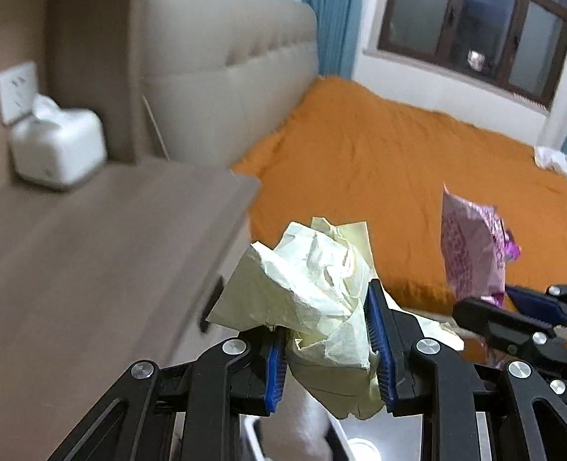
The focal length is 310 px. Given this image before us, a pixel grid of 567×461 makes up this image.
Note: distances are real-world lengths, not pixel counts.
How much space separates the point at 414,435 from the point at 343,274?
1017mm

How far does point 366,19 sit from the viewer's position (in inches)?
72.13

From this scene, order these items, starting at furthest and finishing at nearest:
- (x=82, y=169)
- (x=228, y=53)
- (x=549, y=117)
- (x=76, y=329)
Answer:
(x=549, y=117) → (x=228, y=53) → (x=82, y=169) → (x=76, y=329)

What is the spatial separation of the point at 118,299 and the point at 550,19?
3056 mm

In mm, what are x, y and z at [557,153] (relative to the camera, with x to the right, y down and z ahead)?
(1766, -497, 1370)

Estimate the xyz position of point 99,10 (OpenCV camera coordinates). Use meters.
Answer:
(-0.284, -0.309, 0.303)

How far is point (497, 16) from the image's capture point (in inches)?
59.72

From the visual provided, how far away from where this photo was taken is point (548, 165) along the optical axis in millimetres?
1407

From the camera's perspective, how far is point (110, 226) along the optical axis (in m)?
0.331

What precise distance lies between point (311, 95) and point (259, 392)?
1.667 m

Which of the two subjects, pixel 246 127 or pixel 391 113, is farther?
pixel 391 113

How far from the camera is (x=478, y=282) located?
0.134 metres

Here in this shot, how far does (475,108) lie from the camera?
1968mm

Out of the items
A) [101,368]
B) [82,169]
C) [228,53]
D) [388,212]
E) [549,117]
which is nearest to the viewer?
[101,368]

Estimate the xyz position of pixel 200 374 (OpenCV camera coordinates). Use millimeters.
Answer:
(-22, 36, 70)

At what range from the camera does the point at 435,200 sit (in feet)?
3.141

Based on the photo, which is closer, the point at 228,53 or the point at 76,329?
the point at 76,329

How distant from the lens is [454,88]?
6.378ft

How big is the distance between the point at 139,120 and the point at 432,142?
4.658 feet

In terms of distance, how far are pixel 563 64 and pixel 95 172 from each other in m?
3.039

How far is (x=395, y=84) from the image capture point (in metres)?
2.071

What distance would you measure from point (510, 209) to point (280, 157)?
0.923m

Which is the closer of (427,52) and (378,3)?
(378,3)
